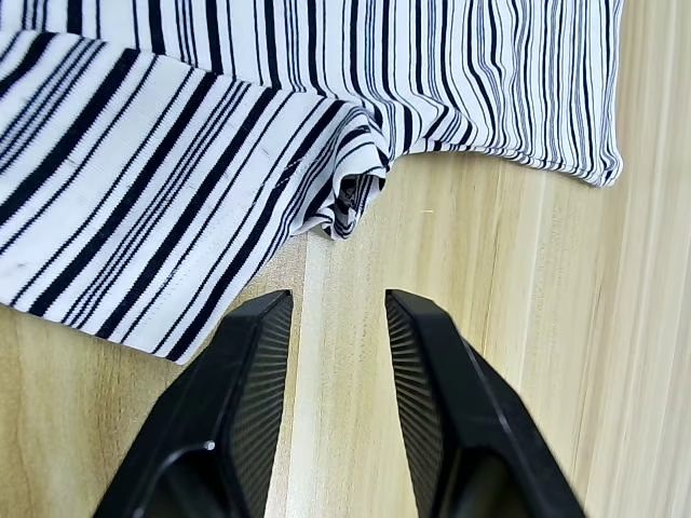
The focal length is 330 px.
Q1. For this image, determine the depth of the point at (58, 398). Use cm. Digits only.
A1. 9.5

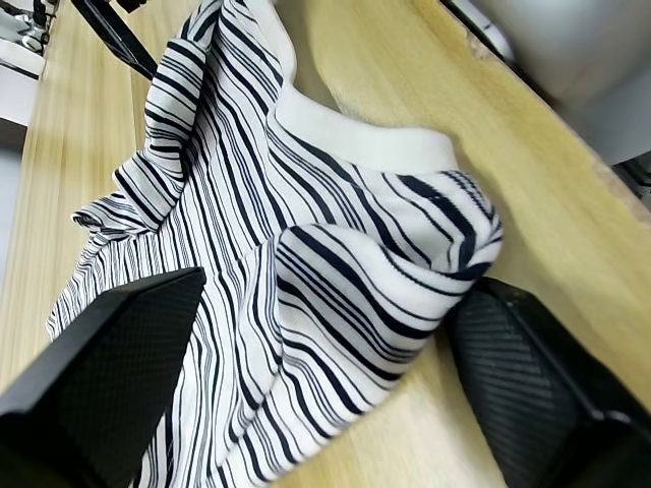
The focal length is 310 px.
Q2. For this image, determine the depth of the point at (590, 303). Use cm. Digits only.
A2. 7.4

